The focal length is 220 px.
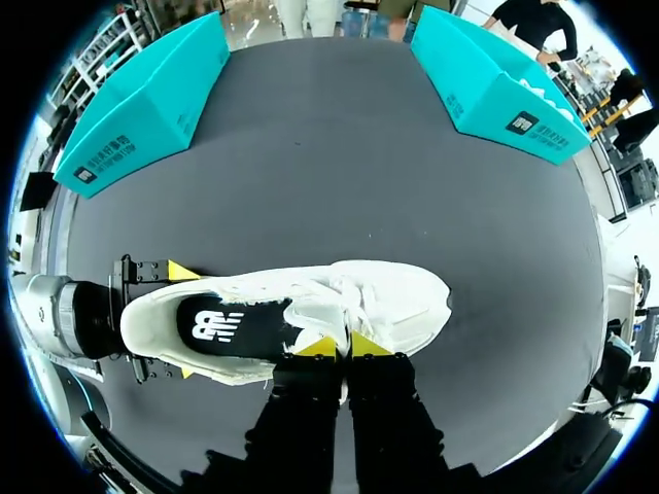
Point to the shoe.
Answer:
(300, 314)

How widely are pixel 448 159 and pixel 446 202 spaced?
0.072m

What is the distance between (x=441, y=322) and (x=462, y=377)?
0.137 m

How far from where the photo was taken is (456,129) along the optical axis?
0.272m

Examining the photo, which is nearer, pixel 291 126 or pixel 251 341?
pixel 251 341

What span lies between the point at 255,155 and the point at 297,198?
0.086 meters

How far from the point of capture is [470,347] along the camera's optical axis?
222 mm

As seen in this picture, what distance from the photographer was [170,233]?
0.699ft

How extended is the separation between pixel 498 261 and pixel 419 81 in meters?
0.342

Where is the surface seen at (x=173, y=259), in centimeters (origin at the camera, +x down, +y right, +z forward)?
(0.8, -21.6, 20.8)

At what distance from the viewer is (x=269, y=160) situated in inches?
9.37

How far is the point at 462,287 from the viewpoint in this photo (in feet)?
0.765

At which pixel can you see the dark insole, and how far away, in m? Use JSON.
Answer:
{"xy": [232, 324], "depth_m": 0.172}

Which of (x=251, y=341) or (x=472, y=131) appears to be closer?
(x=251, y=341)

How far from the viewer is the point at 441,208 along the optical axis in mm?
247

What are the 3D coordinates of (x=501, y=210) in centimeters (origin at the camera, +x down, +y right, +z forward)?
(-6.4, 23.3, 25.8)

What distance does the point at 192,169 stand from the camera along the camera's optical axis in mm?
228

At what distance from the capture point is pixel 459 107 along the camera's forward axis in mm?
246

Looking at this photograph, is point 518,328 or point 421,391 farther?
point 518,328
